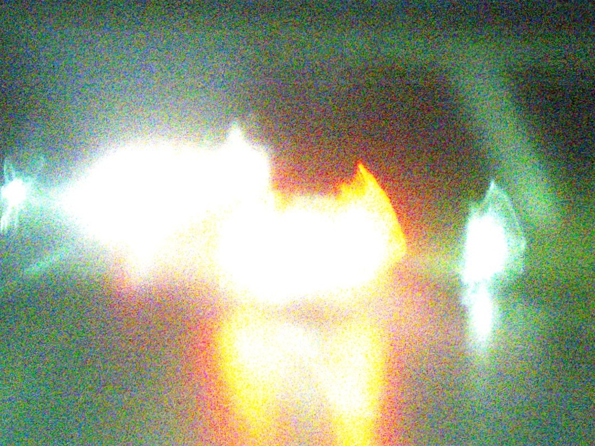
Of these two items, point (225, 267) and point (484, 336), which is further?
point (484, 336)

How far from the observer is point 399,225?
21623mm

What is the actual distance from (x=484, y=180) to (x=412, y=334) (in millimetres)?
14941

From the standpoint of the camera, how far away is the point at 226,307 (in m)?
21.6

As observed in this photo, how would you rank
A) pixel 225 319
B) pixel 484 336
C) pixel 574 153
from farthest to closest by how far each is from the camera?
pixel 574 153, pixel 484 336, pixel 225 319

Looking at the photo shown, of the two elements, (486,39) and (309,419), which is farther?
(486,39)

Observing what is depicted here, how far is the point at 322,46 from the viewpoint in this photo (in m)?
46.8

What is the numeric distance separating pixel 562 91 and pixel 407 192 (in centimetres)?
3587

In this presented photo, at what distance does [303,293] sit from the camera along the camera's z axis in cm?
2160

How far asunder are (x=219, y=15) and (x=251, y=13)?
748 millimetres

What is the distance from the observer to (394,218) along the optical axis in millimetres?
21621

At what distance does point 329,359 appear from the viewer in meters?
21.6

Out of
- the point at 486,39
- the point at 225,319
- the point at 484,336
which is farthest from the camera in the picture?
the point at 486,39

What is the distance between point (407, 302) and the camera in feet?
71.2

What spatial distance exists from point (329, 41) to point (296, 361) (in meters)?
25.8

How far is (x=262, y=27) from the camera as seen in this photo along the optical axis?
1827 inches

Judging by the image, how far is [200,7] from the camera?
44630 millimetres

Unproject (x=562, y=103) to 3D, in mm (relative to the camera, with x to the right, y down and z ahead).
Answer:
(7724, -3466, 56218)

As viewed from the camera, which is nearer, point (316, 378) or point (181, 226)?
point (316, 378)

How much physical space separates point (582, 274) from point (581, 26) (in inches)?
411

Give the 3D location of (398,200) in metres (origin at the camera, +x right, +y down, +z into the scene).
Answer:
(1.14, -0.26, 21.58)

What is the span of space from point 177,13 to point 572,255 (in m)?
12.7

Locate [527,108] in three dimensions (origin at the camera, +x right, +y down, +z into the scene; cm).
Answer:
(559, -278, 4688)
